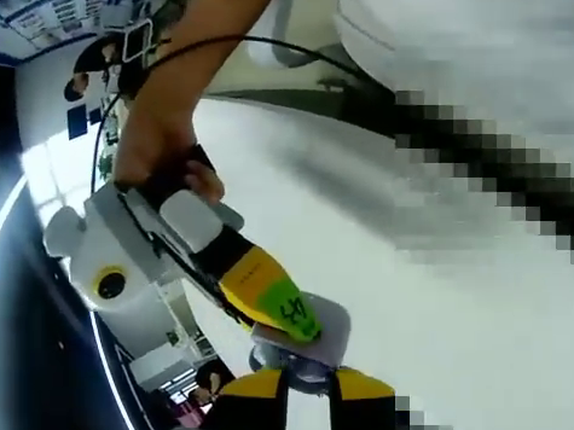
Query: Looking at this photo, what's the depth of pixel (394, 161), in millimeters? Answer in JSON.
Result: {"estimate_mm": 154}
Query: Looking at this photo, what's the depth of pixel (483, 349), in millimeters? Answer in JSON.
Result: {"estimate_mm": 125}
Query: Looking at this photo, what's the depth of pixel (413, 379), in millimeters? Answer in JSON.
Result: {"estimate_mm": 188}
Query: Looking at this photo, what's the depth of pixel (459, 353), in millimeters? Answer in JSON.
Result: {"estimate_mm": 143}
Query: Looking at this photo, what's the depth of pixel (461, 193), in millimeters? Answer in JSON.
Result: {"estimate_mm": 124}
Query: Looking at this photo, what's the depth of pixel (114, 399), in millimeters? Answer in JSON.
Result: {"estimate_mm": 2591}
